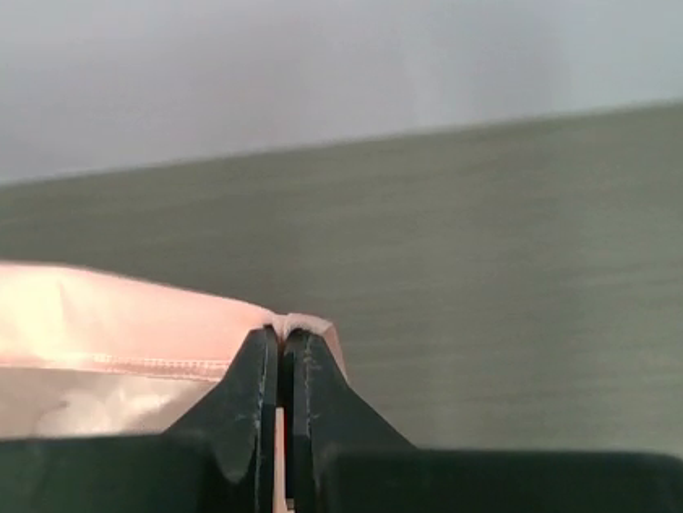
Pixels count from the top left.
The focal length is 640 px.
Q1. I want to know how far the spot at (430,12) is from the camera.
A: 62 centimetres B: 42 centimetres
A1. B

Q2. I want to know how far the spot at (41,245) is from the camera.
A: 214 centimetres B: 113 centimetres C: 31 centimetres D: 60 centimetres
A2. D

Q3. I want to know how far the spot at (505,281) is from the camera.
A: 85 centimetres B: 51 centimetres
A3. B

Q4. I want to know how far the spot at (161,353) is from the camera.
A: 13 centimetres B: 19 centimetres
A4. B

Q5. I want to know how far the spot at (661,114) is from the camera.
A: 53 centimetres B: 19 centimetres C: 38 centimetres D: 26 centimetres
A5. A

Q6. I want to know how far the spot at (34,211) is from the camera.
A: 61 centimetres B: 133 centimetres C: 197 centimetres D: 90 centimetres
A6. A

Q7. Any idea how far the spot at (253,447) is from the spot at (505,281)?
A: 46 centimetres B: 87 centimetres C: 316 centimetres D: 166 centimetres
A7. A

